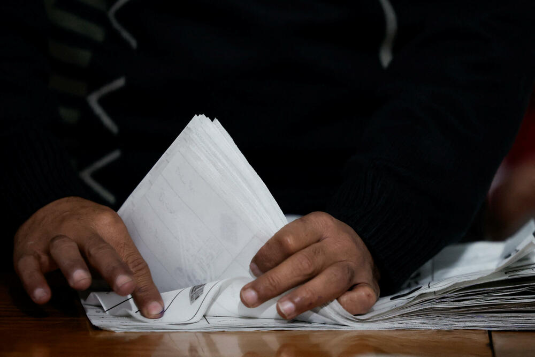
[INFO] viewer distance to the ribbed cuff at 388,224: 25.0 inches.
